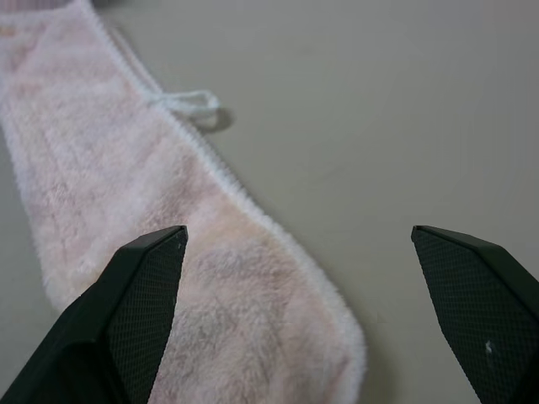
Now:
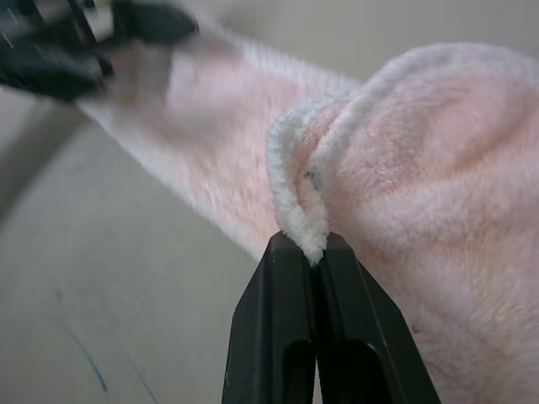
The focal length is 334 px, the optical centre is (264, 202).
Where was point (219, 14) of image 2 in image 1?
[139, 49]
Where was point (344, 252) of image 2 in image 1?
on the gripper
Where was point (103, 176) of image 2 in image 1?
out of view
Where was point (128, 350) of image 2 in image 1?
out of view
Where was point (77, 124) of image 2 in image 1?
out of view
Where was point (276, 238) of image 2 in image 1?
on the gripper
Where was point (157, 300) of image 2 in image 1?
out of view
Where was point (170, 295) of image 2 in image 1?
out of view
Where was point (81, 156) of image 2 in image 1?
out of view
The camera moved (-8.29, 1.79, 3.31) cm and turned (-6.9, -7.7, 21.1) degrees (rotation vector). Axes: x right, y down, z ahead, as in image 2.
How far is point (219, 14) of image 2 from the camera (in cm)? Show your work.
In image 1: (139, 49)
Lens distortion: small
Corrected for the turn = (139, 49) rotated by (6.9, 7.7, -21.1) degrees = (129, 57)
Shift in x = 129 - 219 = -90 px
Pixels from centre = 129 - 264 = -135 px
Depth = (focal length · move right - pixels from centre · move ahead) / shift = (334 · (-8.29) - (-135) · 3.31) / (-90) = (-2768.86 - (-446.85)) / (-90) = -2322.01 / (-90) = 25.8 cm
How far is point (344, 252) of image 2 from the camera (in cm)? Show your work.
In image 1: it moves with the camera, so can't triangulate
Depth by eye ≈ 7.5 cm
